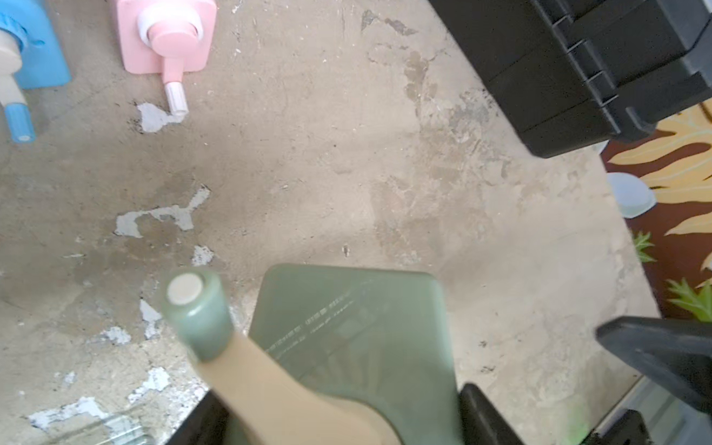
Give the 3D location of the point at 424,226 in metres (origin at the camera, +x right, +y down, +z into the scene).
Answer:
(0.064, 0.003, 0.347)

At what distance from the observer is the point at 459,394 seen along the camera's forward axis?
0.318ft

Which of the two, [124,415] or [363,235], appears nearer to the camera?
[124,415]

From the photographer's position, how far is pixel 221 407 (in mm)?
90

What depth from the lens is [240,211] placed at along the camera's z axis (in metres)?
0.268

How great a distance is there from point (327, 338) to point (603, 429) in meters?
0.447

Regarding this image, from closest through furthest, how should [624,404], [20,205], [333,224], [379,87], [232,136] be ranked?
[20,205] < [232,136] < [333,224] < [379,87] < [624,404]

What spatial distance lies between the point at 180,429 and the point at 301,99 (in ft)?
0.883

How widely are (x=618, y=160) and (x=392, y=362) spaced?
2.064ft

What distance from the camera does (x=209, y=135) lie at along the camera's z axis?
0.266m

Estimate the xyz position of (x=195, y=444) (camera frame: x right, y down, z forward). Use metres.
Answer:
(-0.033, 0.043, 0.077)

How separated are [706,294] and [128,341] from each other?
0.694 meters

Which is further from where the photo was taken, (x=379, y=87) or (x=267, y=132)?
(x=379, y=87)

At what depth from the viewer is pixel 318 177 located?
0.303 meters

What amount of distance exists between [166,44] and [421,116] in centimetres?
24.4

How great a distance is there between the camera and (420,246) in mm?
340

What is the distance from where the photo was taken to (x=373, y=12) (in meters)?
0.367

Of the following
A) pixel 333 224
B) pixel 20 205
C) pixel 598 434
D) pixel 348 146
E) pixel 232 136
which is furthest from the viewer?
pixel 598 434

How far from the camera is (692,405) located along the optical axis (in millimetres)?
164

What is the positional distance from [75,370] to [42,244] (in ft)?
0.232

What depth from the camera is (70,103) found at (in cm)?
22.7

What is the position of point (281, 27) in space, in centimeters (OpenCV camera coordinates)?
(-6.6, -16.2, 31.2)

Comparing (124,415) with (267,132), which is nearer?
(124,415)
